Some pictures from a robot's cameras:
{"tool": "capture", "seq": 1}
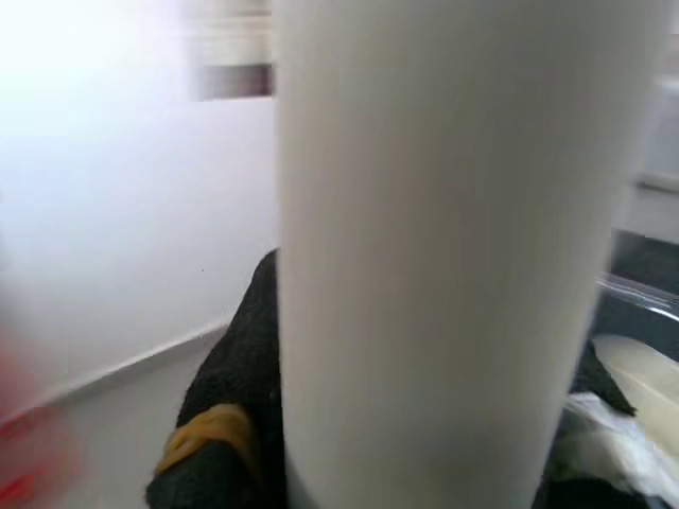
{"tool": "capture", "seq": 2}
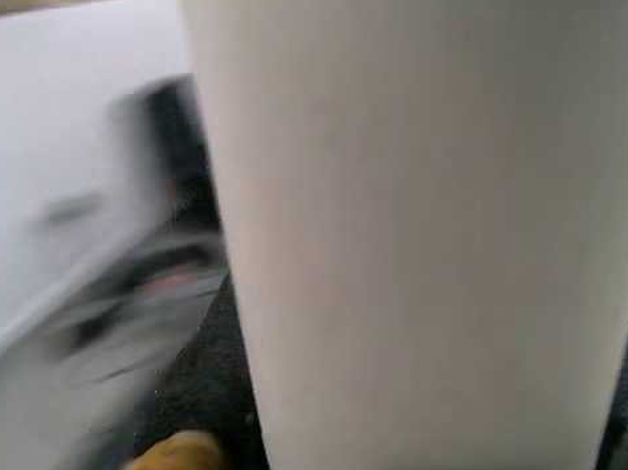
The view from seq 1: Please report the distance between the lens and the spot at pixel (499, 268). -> About 5.5 cm
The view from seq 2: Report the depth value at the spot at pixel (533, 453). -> About 6.0 cm
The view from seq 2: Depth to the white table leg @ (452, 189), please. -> About 5.0 cm
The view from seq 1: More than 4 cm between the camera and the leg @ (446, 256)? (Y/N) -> Y
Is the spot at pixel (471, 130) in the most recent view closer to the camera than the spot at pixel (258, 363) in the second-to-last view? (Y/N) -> Y
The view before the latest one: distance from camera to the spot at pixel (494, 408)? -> About 6.1 cm
